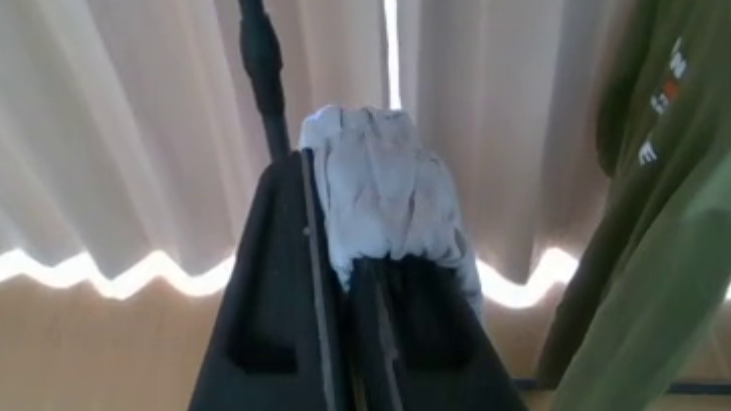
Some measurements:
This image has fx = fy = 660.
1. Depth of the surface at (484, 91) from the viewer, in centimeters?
The surface at (484, 91) sits about 82.9 centimeters away.
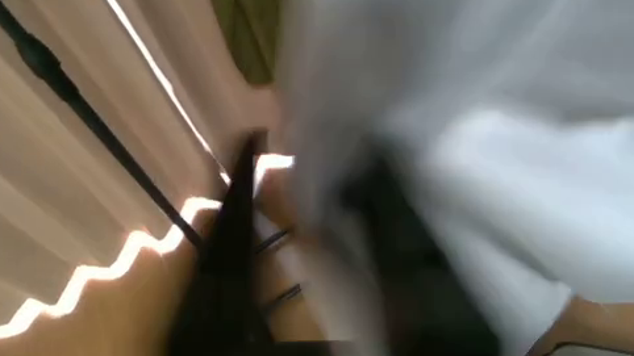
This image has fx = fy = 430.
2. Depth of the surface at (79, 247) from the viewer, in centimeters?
The surface at (79, 247) sits about 101.0 centimeters away.
